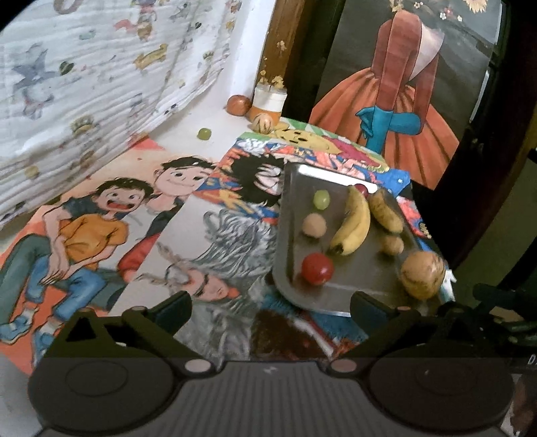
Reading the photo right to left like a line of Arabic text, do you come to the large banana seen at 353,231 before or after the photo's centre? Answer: Before
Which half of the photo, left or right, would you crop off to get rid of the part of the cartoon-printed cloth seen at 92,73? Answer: Left
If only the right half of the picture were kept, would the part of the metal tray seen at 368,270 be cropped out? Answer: No
